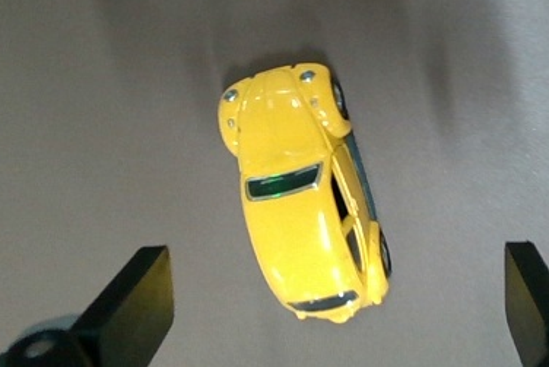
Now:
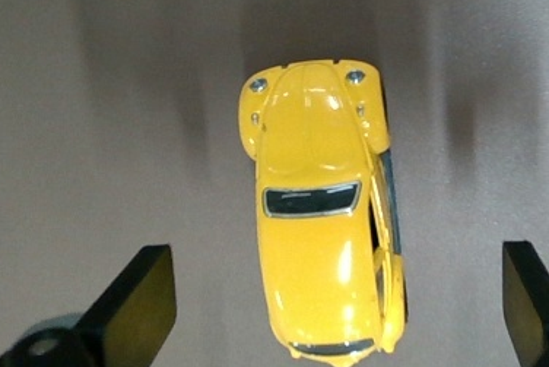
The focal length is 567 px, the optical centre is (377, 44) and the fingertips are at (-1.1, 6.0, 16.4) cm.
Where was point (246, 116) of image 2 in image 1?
[224, 122]
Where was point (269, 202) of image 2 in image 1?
[251, 189]
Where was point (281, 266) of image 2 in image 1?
[267, 240]
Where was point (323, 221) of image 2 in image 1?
[294, 198]
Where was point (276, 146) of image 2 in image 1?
[251, 143]
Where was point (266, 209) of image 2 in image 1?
[249, 195]
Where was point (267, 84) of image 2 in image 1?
[238, 93]
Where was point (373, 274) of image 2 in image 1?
[342, 236]
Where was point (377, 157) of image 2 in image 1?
[339, 140]
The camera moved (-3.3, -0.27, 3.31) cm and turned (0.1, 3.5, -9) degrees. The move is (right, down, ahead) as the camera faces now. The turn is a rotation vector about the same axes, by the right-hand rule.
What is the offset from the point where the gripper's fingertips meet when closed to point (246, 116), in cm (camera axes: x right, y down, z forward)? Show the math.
Match in image 1: (224, 122)
Lens distortion: small
Without the rotation = (224, 122) rotated by (-0.1, -3.5, 9) degrees = (176, 96)
Parallax in x = 176 - 246 = -70 px
Pixels from centre = 176 - 377 = -201 px
Depth = (focal length * move right - pixels from centre * move ahead) / parallax = (567 * (-3.3) - (-201) * 3.31) / (-70) = (-1871.1 - (-665.31)) / (-70) = -1205.79 / (-70) = 17.2 cm
Right of the camera = (x - centre x) * depth / focal length = (246 - 377) * 17.2 / 567 = -4.0 cm
Down from the camera = (y - centre y) * depth / focal length = (116 - 44) * 17.2 / 567 = 2.2 cm
Offset = (right, down, depth) - fingertips = (-4.0, 2.2, 17.2) - (-1.1, 6.0, 16.4) = (-2.9, -3.8, 0.8) cm
Would the fingertips close on that exact spot? no
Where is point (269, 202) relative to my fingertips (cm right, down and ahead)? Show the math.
Match in image 1: (251, 189)
Lens distortion: small
Without the rotation = (251, 189) rotated by (-0.1, -3.5, 9) degrees = (192, 168)
Parallax in x = 192 - 269 = -77 px
Pixels from centre = 192 - 377 = -185 px
Depth = (focal length * move right - pixels from centre * move ahead) / parallax = (567 * (-3.3) - (-185) * 3.31) / (-77) = (-1871.1 - (-612.35)) / (-77) = -1258.75 / (-77) = 16.3 cm
Right of the camera = (x - centre x) * depth / focal length = (269 - 377) * 16.3 / 567 = -3.1 cm
Down from the camera = (y - centre y) * depth / focal length = (202 - 44) * 16.3 / 567 = 4.5 cm
Offset = (right, down, depth) - fingertips = (-3.1, 4.5, 16.3) - (-1.1, 6.0, 16.4) = (-2.0, -1.5, -0.1) cm
Would the fingertips close on that exact spot? maybe
